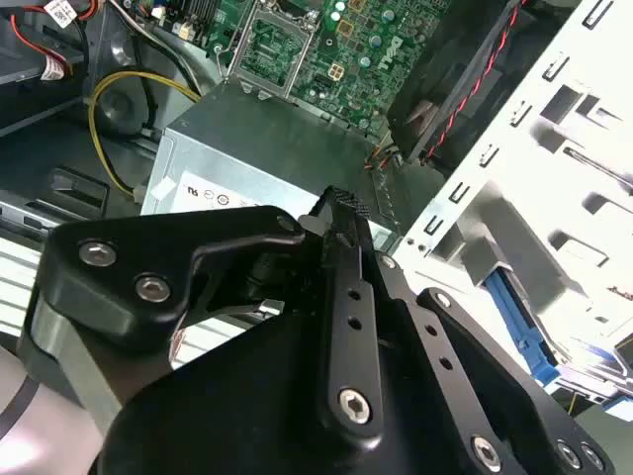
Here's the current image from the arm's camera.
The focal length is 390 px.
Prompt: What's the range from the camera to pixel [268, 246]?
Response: roughly 10.6 centimeters

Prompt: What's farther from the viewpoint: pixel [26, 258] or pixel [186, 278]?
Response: pixel [26, 258]

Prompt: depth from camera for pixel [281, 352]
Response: roughly 7.8 centimeters

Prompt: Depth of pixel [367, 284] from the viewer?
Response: roughly 10.1 centimeters

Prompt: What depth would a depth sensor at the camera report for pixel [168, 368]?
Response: roughly 7.0 centimeters

